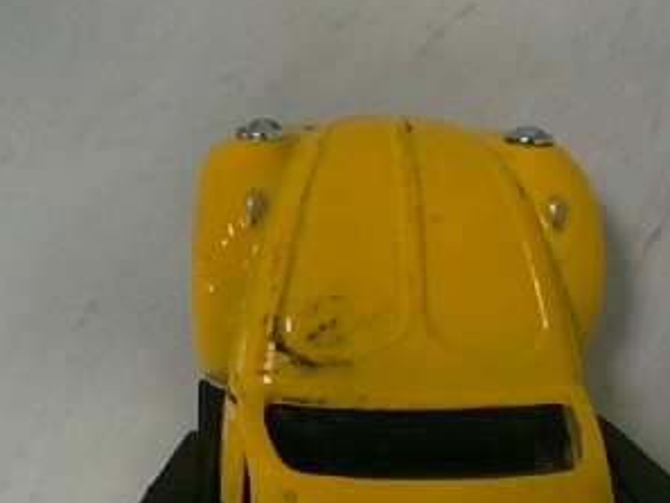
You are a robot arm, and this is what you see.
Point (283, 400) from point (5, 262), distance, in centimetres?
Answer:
Best guess: 5 cm.
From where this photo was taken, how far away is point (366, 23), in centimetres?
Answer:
I'd estimate 13 cm.
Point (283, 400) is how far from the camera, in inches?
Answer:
That's 3 in.
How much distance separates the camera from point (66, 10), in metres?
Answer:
Approximately 0.13 m.
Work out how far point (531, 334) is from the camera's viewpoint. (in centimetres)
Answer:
9 cm from the camera.
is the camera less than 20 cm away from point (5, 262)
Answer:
Yes
